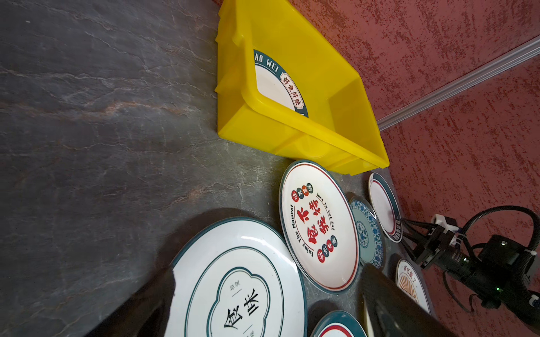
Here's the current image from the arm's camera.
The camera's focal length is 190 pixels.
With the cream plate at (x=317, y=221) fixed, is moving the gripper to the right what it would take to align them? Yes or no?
Yes
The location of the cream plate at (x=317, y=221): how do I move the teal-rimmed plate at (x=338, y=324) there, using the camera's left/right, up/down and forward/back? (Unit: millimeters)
Left 16 mm, up 127 mm, forward 53 mm
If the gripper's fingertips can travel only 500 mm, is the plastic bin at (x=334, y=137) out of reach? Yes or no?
No
